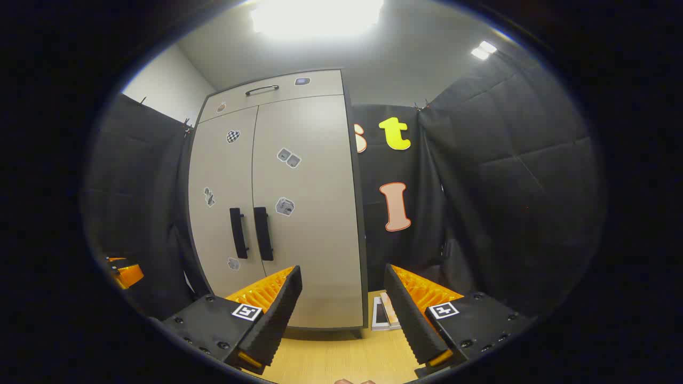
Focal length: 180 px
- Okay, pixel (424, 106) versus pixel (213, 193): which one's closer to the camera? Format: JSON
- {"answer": "pixel (213, 193)"}
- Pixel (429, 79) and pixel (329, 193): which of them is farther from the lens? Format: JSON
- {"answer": "pixel (429, 79)"}
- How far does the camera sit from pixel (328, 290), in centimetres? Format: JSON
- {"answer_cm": 38.5}
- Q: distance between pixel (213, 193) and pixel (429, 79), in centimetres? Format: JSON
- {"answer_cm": 175.7}
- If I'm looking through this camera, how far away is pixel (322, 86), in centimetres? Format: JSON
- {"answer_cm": 41.5}
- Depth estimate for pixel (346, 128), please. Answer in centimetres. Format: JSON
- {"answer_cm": 40.6}
